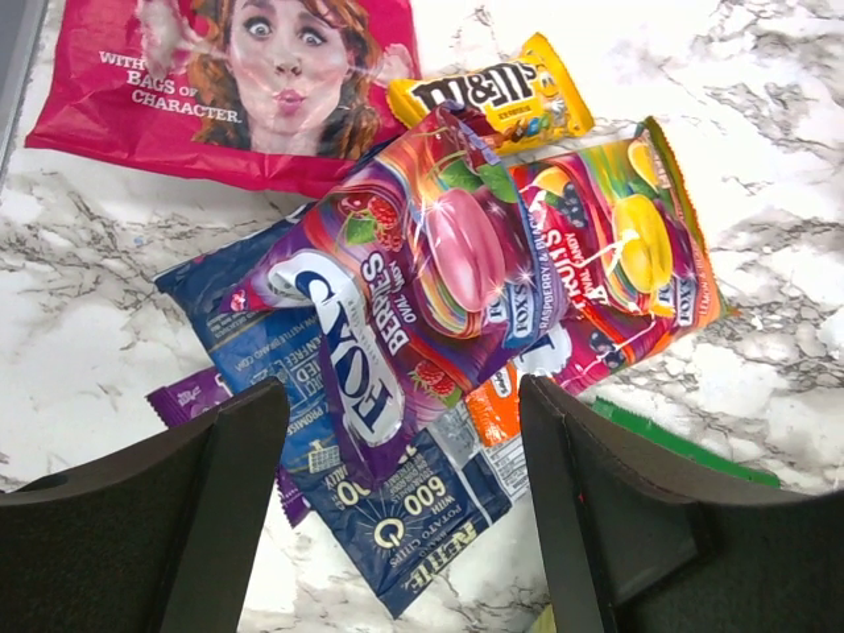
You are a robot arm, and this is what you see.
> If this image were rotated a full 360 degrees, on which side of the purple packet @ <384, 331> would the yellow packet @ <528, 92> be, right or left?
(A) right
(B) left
A
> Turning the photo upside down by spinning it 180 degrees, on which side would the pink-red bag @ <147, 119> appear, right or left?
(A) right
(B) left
A
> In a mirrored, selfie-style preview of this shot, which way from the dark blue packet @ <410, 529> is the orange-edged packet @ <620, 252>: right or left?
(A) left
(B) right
A
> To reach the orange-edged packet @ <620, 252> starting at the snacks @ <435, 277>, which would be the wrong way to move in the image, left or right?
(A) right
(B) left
B
